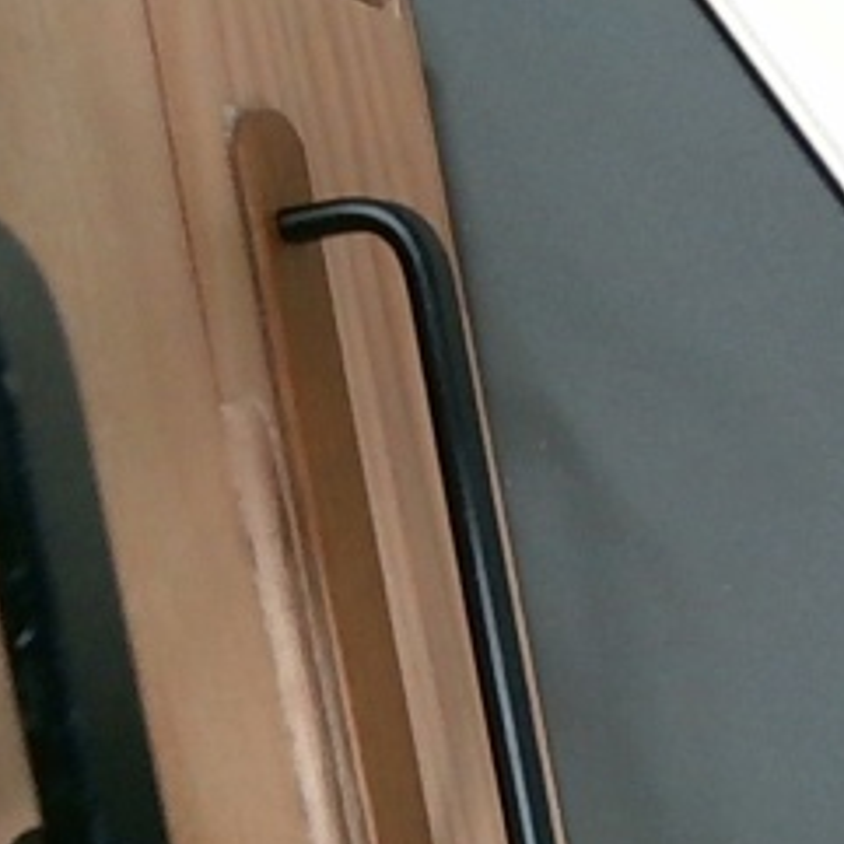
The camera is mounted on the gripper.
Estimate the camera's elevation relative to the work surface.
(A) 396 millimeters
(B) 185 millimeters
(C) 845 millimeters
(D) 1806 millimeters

(A) 396 millimeters

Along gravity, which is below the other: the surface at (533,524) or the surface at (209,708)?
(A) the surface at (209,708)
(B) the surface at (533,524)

(B) the surface at (533,524)

